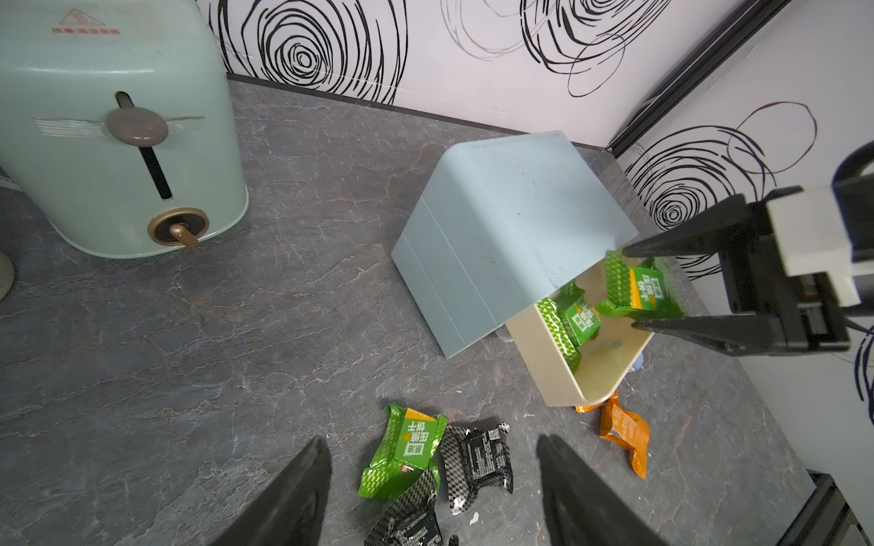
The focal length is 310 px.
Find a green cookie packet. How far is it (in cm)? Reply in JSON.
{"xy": [638, 296], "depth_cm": 23.9}
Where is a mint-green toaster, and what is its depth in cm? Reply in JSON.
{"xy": [144, 165], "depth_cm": 19.2}
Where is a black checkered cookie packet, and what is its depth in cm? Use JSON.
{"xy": [475, 452], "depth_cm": 29.1}
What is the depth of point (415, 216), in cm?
28.9
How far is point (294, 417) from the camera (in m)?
0.259
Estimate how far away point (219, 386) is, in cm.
24.7
